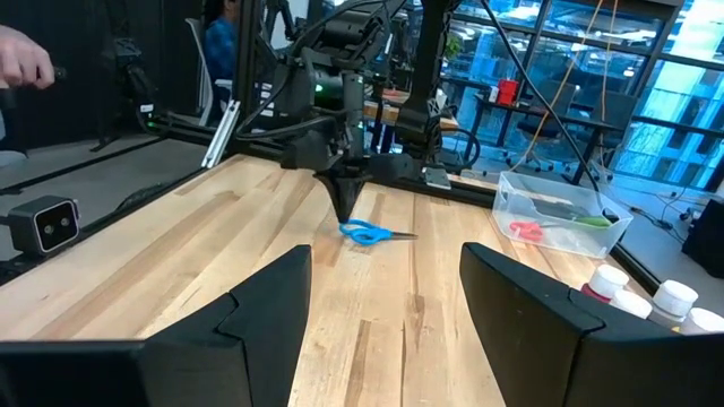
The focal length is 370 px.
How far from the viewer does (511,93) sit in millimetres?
3515

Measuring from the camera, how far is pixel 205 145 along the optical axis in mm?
775

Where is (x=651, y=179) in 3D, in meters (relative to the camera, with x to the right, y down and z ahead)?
(3.080, -0.225, 3.882)

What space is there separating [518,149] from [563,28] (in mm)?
1256

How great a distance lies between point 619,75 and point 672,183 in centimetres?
130.2

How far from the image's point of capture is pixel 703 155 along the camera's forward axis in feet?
12.27

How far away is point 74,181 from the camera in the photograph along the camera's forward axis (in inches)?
88.28

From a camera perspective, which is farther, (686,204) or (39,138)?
(686,204)

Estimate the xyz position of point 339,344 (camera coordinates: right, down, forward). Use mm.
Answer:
(-19, 132, 338)

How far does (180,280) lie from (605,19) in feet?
14.65

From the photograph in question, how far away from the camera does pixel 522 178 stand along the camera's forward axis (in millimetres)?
726

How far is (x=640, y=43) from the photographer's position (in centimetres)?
354.8

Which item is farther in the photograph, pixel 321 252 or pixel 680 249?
pixel 680 249

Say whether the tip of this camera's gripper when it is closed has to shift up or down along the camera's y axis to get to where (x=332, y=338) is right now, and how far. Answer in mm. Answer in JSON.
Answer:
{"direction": "down", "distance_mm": 110}

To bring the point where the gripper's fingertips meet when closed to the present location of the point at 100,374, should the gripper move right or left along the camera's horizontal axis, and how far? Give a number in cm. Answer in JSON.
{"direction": "left", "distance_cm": 3.6}

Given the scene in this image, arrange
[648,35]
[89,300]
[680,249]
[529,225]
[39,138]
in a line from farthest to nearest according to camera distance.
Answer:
1. [648,35]
2. [680,249]
3. [39,138]
4. [529,225]
5. [89,300]

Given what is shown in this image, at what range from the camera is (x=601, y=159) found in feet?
12.86

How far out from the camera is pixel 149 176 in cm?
249.1

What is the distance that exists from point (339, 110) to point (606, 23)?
4.25 metres

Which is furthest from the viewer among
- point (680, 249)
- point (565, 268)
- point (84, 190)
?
point (680, 249)

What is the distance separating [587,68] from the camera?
3685 mm

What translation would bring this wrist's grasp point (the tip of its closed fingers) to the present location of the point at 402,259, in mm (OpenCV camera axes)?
(45, 61, 389)

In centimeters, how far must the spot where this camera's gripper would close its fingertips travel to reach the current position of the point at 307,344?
25.5

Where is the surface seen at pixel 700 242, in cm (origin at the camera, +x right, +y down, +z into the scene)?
(265.7, 33.0, 285.9)

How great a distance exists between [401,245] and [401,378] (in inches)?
9.21

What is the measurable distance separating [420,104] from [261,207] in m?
0.34
